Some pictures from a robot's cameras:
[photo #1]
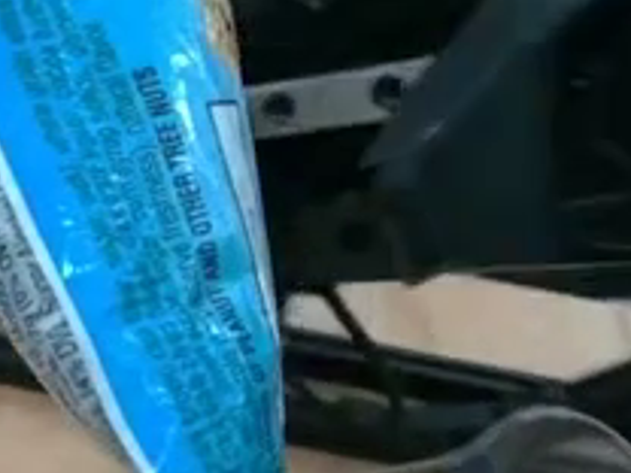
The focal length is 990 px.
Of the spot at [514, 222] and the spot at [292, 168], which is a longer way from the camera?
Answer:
The spot at [292, 168], it's more distant.
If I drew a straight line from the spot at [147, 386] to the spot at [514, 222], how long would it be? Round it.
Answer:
~3 in
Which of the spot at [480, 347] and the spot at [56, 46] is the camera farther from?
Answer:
The spot at [480, 347] is the more distant one.
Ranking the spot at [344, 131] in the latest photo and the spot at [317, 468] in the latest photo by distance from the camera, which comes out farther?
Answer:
Farther: the spot at [317, 468] in the latest photo
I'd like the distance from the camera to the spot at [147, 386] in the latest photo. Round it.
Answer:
3 in.
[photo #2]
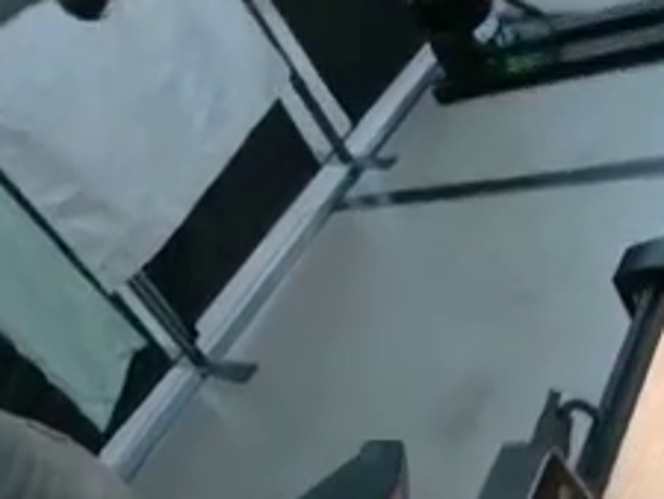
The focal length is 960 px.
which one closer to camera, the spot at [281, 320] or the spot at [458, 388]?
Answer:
The spot at [458, 388].
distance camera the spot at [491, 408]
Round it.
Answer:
Around 70 in.
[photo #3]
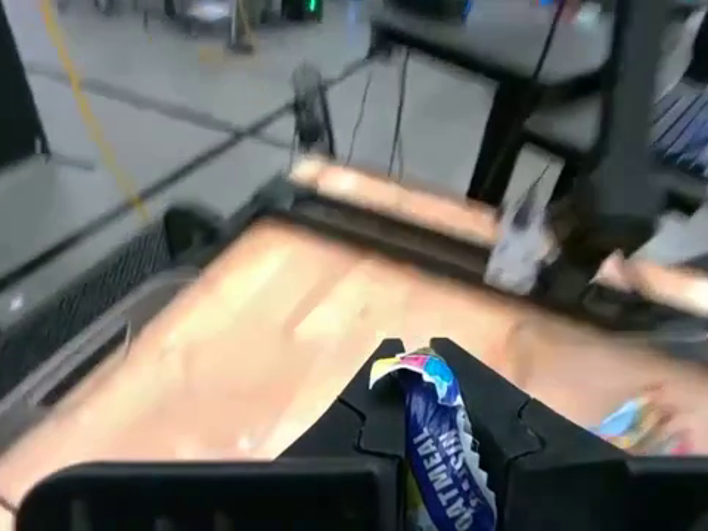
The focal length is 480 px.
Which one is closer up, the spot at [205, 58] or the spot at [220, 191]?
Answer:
The spot at [220, 191] is the nearer one.
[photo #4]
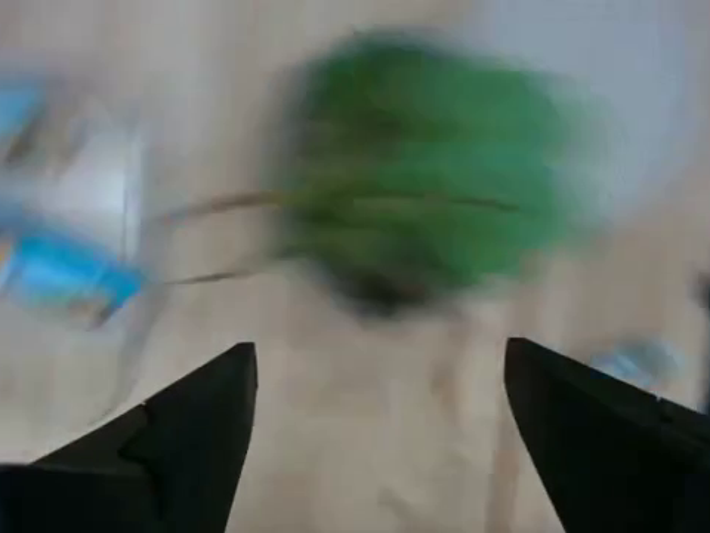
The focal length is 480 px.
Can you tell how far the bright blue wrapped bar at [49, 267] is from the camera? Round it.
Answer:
About 12 in.
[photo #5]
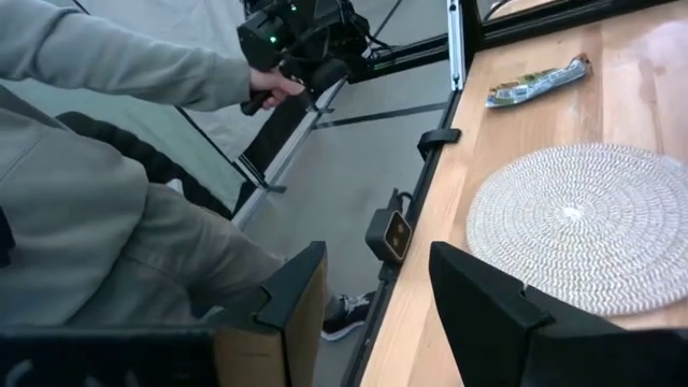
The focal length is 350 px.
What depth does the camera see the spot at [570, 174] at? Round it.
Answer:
Looks like 14 in.
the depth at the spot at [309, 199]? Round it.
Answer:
It's roughly 82 in from the lens.
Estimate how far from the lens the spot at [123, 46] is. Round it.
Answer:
I'd estimate 18 in.
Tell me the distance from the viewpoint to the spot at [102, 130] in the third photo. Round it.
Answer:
Looks like 101 in.
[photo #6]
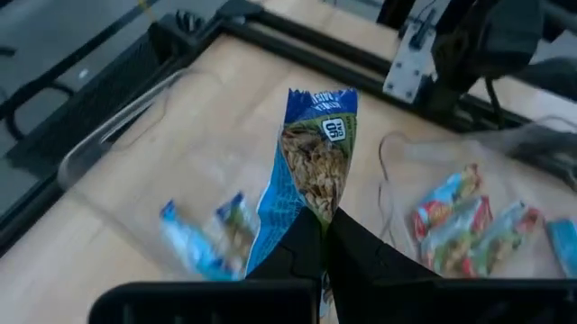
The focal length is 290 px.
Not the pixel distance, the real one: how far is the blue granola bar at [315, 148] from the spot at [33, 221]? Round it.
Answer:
That's roughly 14 in.
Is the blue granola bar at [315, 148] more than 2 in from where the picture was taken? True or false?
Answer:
True
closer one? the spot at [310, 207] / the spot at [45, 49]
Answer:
It's the spot at [310, 207].
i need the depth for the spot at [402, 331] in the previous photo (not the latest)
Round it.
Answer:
I'd estimate 13 in.
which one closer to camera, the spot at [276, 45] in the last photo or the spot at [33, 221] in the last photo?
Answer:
The spot at [33, 221] in the last photo sits closer.
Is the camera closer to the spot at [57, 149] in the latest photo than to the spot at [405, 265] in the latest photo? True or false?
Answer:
False
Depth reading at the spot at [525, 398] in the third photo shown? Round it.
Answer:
Close to 3 in.
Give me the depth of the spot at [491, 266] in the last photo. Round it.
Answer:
The camera is 13 in from the spot at [491, 266] in the last photo.
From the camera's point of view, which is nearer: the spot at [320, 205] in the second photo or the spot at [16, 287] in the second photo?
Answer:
The spot at [16, 287] in the second photo, I think.
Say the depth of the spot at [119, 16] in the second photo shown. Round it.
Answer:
95 in, roughly.
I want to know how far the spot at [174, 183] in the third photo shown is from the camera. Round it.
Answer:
About 88 in.
